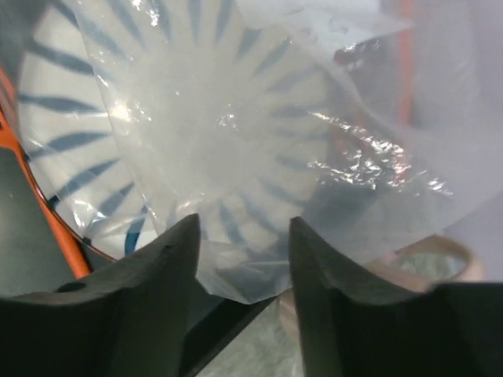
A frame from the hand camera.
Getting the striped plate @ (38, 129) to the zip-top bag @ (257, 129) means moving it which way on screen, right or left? Right.
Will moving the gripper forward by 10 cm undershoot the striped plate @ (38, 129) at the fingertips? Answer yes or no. No.
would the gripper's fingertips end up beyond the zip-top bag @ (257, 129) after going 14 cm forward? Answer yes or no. Yes.
